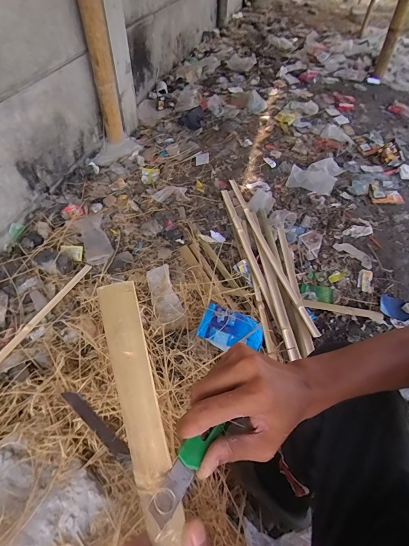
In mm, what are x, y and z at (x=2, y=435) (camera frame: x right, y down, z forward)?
(-477, 382, 725)

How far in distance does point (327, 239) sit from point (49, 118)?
1.24 metres

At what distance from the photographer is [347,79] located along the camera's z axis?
207.4cm

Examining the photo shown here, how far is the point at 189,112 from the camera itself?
184.2 centimetres

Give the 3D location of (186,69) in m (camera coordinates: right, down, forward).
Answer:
(-0.126, -1.429, 2.164)

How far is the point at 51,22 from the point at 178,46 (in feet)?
4.45

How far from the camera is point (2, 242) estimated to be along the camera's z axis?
1.19 meters

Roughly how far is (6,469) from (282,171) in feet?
4.87

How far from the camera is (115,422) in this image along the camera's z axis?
2.450ft

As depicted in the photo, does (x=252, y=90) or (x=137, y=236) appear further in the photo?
(x=252, y=90)

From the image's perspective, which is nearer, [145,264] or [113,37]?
[145,264]

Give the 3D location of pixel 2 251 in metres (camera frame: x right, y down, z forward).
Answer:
(-0.774, -0.083, 1.178)

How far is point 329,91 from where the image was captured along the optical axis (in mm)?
1937

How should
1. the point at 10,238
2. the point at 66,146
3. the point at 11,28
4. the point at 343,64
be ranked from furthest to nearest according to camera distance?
the point at 343,64
the point at 66,146
the point at 10,238
the point at 11,28

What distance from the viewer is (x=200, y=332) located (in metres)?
0.92

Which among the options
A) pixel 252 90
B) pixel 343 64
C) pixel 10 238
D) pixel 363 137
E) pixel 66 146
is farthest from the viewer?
pixel 343 64

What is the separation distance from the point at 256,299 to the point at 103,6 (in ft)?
4.49

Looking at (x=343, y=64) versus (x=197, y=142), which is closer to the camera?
(x=197, y=142)

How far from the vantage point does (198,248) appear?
3.992 feet

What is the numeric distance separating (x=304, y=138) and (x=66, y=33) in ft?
3.93

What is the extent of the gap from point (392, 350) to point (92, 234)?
1.14 metres

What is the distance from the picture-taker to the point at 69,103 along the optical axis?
135.4 centimetres

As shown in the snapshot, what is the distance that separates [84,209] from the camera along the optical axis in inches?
53.86
